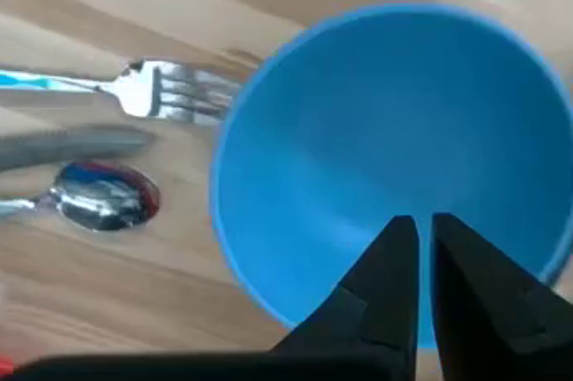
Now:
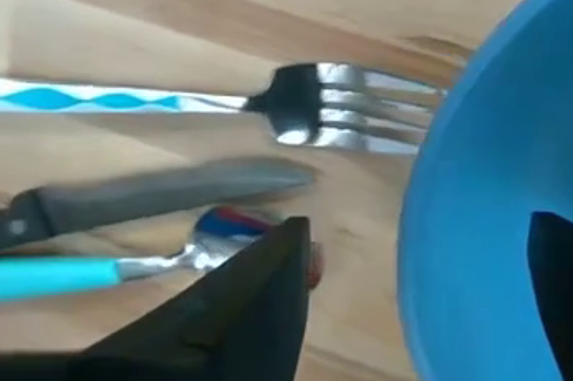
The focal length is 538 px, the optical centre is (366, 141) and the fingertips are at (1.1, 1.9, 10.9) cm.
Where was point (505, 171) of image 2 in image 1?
[280, 139]
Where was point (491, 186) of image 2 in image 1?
[274, 147]
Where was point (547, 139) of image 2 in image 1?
[311, 120]
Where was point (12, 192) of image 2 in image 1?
out of view
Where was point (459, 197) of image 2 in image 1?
[253, 153]
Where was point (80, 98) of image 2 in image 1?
out of view
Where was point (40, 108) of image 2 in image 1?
out of view
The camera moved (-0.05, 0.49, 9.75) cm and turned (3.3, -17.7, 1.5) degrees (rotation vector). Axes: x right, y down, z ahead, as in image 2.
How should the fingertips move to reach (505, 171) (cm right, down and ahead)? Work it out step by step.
In image 1: (280, 139)
Lens distortion: small
Without the rotation = (280, 139) rotated by (-3.3, 17.7, -1.5) degrees = (448, 170)
Disparity in x = 448 − 505 = -57 px
Pixels from centre = 448 − 366 = 82 px
Depth = (focal length × move right − pixels from centre × move ahead) ÷ disparity = (538 × (-0.05) − 82 × 9.75) ÷ (-57) = (-26.9 − 799.5) ÷ (-57) = -826.4 ÷ (-57) = 14.5 cm
Right of the camera = (x − centre x) × depth ÷ focal length = (505 − 366) × 14.5 ÷ 538 = 3.7 cm
Down from the camera = (y − centre y) × depth ÷ focal length = (171 − 141) × 14.5 ÷ 538 = 0.8 cm
From the fingertips = (right, down, depth) − fingertips = (3.7, 0.8, 14.5) − (1.1, 1.9, 10.9) = (2.6, -1.1, 3.6) cm
Between the fingers? no
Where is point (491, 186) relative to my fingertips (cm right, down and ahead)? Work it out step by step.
In image 1: (274, 147)
Lens distortion: small
Without the rotation = (274, 147) rotated by (-3.3, 17.7, -1.5) degrees = (442, 178)
Disparity in x = 442 − 491 = -49 px
Pixels from centre = 442 − 366 = 76 px
Depth = (focal length × move right − pixels from centre × move ahead) ÷ disparity = (538 × (-0.05) − 76 × 9.75) ÷ (-49) = (-26.9 − 741) ÷ (-49) = -767.9 ÷ (-49) = 15.7 cm
Right of the camera = (x − centre x) × depth ÷ focal length = (491 − 366) × 15.7 ÷ 538 = 3.6 cm
Down from the camera = (y − centre y) × depth ÷ focal length = (186 − 141) × 15.7 ÷ 538 = 1.3 cm
From the fingertips = (right, down, depth) − fingertips = (3.6, 1.3, 15.7) − (1.1, 1.9, 10.9) = (2.5, -0.6, 4.8) cm
Between the fingers? no
